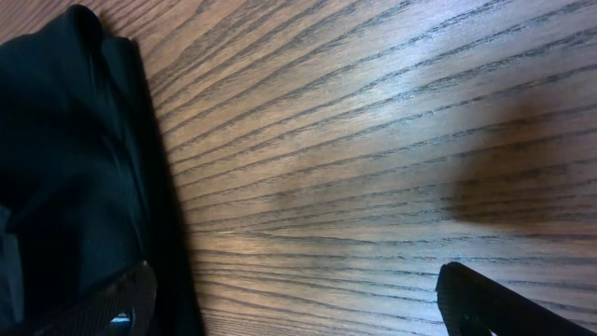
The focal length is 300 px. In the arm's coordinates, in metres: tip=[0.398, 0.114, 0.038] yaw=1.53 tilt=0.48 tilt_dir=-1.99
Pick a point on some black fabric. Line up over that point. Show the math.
Black fabric: at (90, 217)
Spot straight below the gripper: (342, 220)
Error right in the picture ≈ -0.180 m
Error up in the picture ≈ -0.032 m
Picture right, in the arm's axes = (cos(yaw), sin(yaw)) = (cos(1.53), sin(1.53)) = (0.041, 0.999)
Picture up, in the arm's axes = (-sin(yaw), cos(yaw)) = (-0.999, 0.041)
Move = error right × picture right + error up × picture up = -0.180 × (0.041, 0.999) + (-0.032) × (-0.999, 0.041) = (0.025, -0.181) m
Target = tip + move = (0.398, 0.114) + (0.025, -0.181) = (0.423, -0.067) m
Distance to move = √(0.025² + (-0.181)²) = 0.183 m
Lined up to begin with (within 0.02 m)? 0.183 ≥ 0.02, so no
